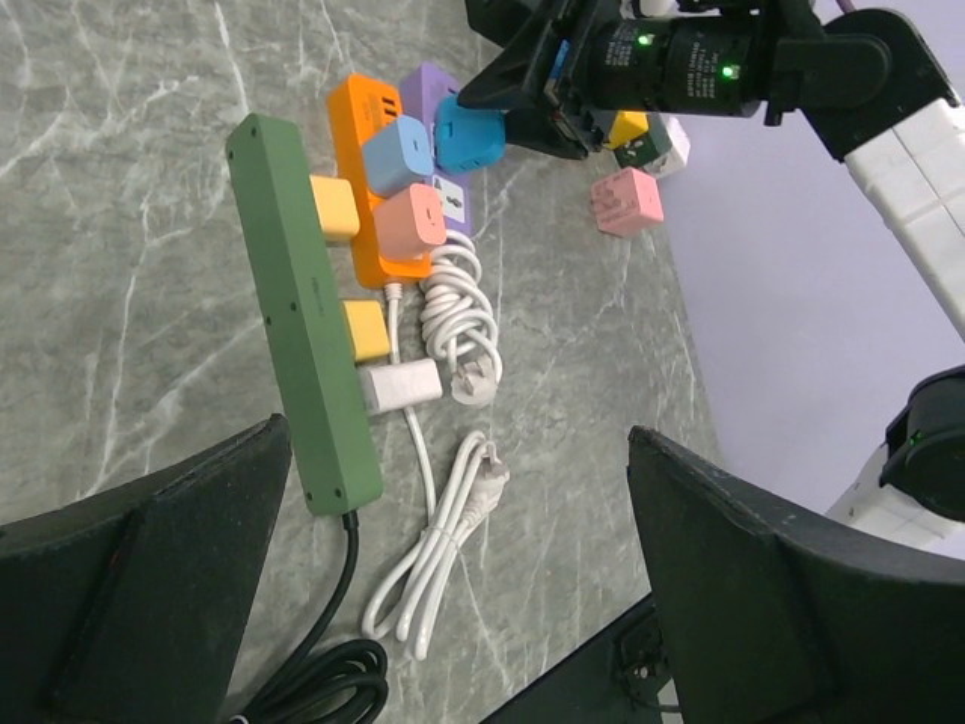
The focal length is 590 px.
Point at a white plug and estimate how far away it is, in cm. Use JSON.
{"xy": [400, 386], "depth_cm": 37.5}
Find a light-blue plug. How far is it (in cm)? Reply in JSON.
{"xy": [400, 151], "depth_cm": 39.8}
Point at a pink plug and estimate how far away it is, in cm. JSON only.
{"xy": [410, 225], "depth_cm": 39.5}
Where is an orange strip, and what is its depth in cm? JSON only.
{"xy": [359, 181], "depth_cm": 42.8}
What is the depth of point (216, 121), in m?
0.383
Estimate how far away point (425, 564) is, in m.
0.414
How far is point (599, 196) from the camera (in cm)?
71.1
